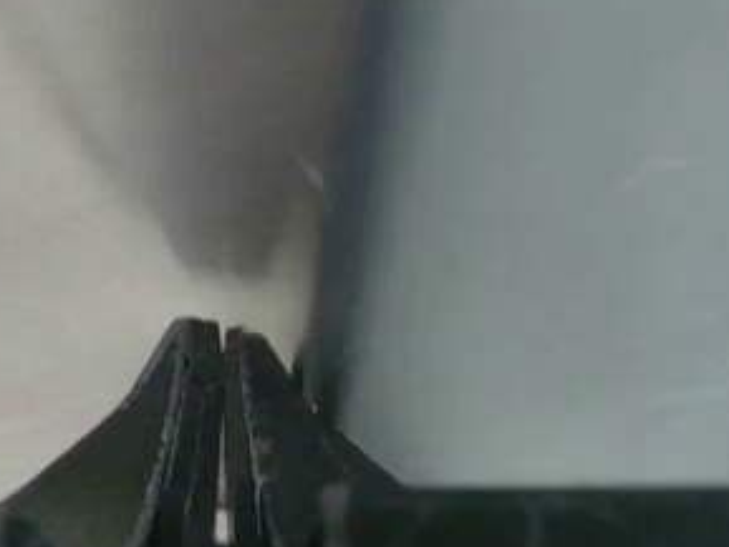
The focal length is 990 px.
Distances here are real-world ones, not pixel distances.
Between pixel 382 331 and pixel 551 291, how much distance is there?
2.8 cm

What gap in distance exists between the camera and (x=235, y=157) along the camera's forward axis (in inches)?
5.64

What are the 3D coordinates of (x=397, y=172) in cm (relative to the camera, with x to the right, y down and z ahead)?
(0.5, -1.5, 14.8)

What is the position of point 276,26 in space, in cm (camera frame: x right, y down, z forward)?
(-1.2, -3.3, 12.9)

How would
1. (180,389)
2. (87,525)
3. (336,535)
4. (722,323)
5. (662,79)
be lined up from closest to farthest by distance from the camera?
1. (336,535)
2. (87,525)
3. (180,389)
4. (662,79)
5. (722,323)

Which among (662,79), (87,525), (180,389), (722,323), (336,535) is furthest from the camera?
(722,323)

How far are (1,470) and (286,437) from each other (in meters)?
0.114

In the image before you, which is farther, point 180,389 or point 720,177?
point 720,177

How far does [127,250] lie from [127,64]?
3.4cm

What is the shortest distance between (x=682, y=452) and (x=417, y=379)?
0.055 metres

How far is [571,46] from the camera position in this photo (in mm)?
136

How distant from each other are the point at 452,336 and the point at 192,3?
74mm

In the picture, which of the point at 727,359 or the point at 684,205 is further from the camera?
the point at 727,359

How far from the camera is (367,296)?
6.45 inches

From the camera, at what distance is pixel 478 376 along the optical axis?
0.585 feet

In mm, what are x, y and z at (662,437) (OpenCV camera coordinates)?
(54, 30, 192)

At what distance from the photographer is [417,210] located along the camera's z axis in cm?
15.3

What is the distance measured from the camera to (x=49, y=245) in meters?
0.152

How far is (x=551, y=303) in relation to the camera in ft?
0.553

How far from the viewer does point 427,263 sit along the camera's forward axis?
0.160 meters

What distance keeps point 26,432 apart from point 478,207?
0.094 meters

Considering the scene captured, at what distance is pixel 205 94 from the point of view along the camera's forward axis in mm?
136
